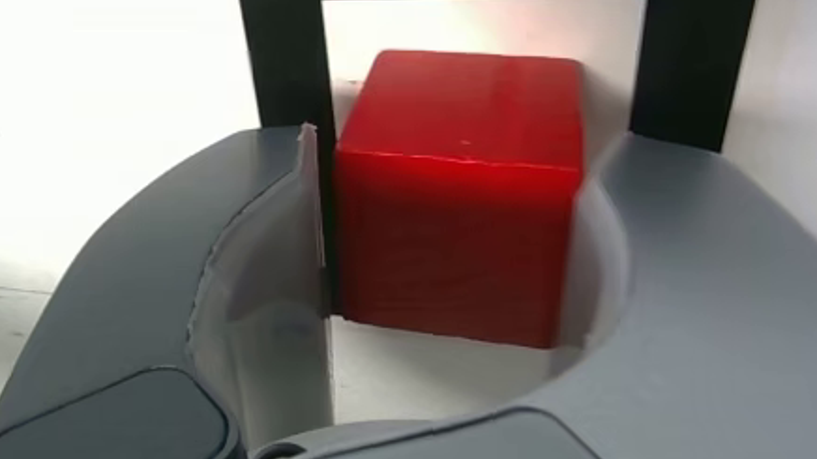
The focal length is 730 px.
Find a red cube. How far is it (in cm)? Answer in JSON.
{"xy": [460, 148], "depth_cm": 11.7}
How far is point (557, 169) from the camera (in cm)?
10.9
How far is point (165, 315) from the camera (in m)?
0.082
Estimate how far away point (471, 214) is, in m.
0.116
